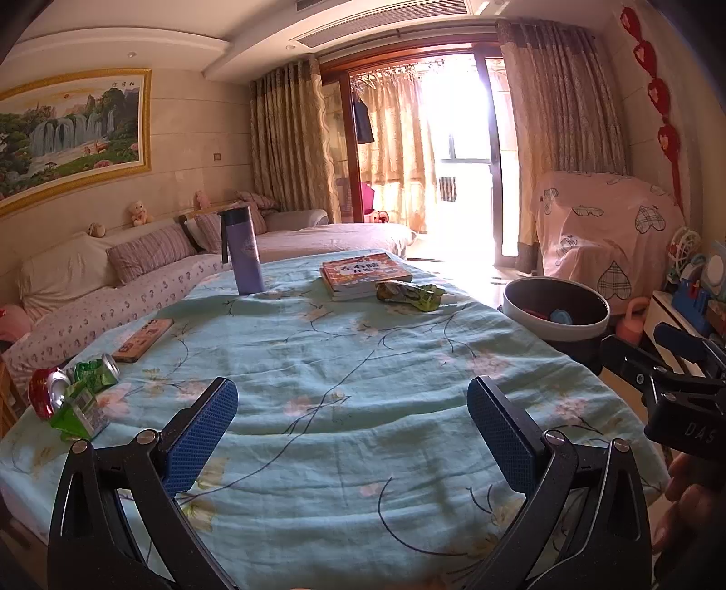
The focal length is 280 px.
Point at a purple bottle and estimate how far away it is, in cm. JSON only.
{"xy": [238, 232], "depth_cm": 53.7}
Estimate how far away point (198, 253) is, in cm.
209.4
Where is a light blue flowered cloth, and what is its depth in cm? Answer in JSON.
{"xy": [351, 472], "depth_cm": 19.2}
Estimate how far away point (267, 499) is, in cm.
16.7
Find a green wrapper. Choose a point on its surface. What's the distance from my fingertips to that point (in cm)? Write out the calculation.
Where the fingertips would meet: at (348, 371), depth ≈ 13.1 cm
Green wrapper: at (424, 297), depth ≈ 46.6 cm
Forward = object depth - fingertip depth = 46.6 - 13.1 = 33.5 cm
Right of the fingertips ≈ 12.9 cm
Down from the fingertips ≈ -3.5 cm
Distance = √(forward² + right² + down²) = √(33.5² + 12.9² + (-3.5)²) = 36.1 cm
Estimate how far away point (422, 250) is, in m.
2.917
